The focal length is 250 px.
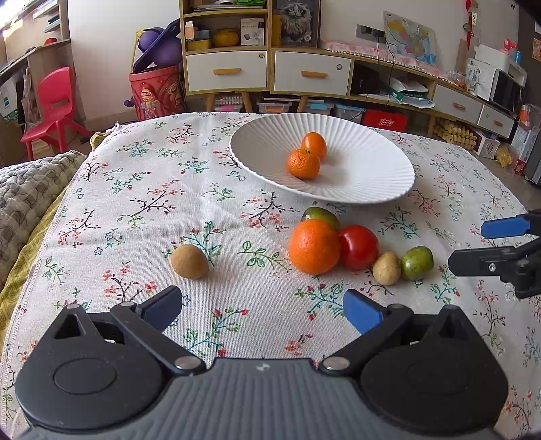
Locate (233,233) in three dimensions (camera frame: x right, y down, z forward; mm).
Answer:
(-26, 2, 221)

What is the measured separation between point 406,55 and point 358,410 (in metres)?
1.689

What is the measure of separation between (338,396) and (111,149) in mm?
393

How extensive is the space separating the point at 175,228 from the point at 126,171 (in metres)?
0.140

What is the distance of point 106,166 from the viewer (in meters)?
0.288

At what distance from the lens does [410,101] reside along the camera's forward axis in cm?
105.2

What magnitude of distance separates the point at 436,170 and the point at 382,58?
3.294ft

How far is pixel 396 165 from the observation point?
10.28 inches

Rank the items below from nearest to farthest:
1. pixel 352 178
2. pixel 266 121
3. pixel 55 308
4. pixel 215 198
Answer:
pixel 55 308 < pixel 215 198 < pixel 352 178 < pixel 266 121

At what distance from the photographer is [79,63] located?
0.957m

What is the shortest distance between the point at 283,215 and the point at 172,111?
113.8 centimetres

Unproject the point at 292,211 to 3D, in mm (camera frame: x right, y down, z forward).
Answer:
(28, -19, 241)

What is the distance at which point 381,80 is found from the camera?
1081 millimetres

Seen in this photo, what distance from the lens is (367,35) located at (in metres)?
1.002

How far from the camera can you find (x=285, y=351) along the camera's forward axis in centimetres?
14.9

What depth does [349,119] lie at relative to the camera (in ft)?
3.963

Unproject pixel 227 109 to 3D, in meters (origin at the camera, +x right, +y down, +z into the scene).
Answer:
(-0.176, -0.600, 1.127)

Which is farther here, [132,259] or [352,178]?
[352,178]

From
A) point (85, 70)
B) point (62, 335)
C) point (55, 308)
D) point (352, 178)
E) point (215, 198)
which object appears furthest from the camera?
point (85, 70)

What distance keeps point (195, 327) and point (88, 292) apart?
3.90 inches

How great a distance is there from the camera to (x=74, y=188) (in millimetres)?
253

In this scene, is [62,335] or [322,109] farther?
[322,109]

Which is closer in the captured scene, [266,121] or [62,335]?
[62,335]
